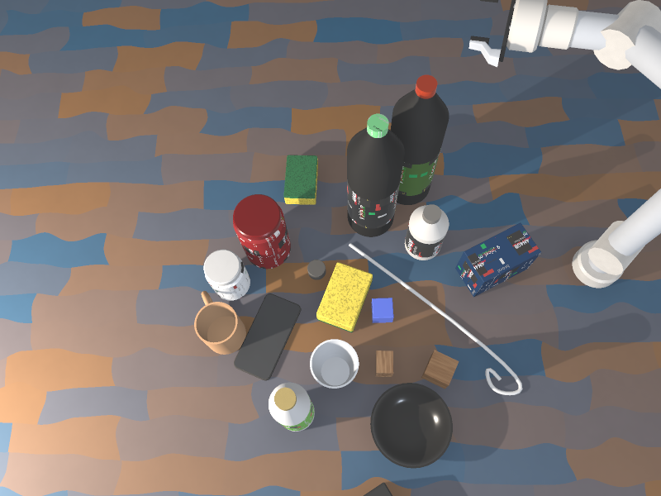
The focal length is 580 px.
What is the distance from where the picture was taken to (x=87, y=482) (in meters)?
0.94

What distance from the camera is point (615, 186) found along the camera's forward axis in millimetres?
1108

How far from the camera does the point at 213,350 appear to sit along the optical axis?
0.99 metres

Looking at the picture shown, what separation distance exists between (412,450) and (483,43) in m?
0.63

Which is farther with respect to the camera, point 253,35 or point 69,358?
point 253,35

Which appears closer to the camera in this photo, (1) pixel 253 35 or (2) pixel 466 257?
(2) pixel 466 257

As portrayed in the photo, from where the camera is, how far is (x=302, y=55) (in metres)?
1.24

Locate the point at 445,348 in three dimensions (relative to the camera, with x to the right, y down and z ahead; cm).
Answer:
(19.9, 17.4, 100.6)

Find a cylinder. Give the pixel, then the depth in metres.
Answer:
[316, 269], 1.044 metres

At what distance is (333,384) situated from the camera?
0.98 meters

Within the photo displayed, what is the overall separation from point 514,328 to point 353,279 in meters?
0.29

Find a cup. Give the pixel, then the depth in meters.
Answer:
(334, 364), 0.998 meters

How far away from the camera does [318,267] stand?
1.05 meters

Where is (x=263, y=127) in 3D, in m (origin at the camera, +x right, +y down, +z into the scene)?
(-0.137, -0.244, 1.181)

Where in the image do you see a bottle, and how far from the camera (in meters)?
(292, 407), 0.795 meters

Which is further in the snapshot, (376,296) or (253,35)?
(253,35)

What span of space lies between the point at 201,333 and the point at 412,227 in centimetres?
39.8

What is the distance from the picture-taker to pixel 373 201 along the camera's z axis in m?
0.94

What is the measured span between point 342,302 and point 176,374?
0.31m

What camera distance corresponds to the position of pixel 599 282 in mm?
1008
